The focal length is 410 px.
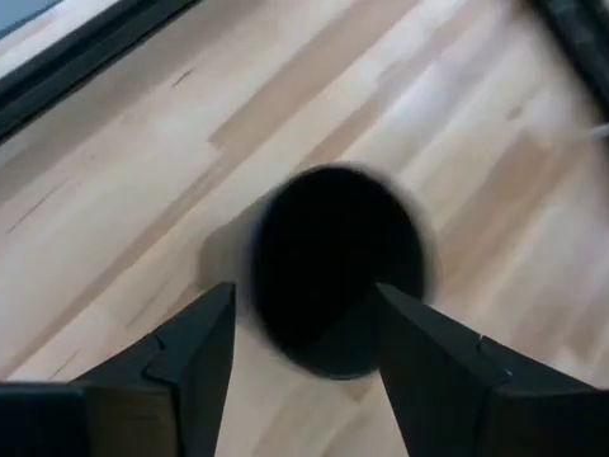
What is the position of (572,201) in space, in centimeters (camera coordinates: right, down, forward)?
(25.3, -2.6, 40.9)

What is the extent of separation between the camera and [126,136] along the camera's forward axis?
0.795 feet

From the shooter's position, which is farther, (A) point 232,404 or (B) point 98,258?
(A) point 232,404

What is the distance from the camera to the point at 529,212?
0.383 meters

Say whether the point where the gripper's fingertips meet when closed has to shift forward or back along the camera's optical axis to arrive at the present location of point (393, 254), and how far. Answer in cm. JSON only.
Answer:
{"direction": "forward", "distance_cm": 6.4}

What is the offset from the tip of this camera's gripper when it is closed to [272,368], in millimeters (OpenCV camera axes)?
(-23, 72, 158)

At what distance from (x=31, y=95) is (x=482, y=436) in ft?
0.823

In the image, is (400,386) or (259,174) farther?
(259,174)

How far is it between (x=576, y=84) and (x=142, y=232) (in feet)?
1.432

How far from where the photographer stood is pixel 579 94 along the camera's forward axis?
0.428 metres

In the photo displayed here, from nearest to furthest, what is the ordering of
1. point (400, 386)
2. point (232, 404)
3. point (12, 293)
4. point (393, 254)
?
point (400, 386), point (393, 254), point (12, 293), point (232, 404)

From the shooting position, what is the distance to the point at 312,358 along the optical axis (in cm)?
15.4

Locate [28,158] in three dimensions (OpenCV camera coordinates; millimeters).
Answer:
(-155, -40, 218)

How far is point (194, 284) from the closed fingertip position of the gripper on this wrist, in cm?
15.9

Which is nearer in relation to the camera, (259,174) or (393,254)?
(393,254)

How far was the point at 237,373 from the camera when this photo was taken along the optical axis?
25.8cm

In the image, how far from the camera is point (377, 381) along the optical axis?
30.1 cm

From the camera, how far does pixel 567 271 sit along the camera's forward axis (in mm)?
397

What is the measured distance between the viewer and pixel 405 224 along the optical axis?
0.164 meters

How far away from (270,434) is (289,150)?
190mm

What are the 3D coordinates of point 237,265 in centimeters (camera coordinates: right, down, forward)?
(-4.4, 2.4, 26.4)

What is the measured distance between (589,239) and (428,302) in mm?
203

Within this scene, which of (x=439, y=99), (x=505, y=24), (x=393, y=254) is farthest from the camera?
(x=505, y=24)

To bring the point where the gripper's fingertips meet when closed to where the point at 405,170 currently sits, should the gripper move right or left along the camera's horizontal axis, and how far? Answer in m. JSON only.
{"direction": "right", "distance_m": 0.077}

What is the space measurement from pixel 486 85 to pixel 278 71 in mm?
198

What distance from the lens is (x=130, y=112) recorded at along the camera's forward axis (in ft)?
0.801

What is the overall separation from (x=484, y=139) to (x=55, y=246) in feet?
1.119
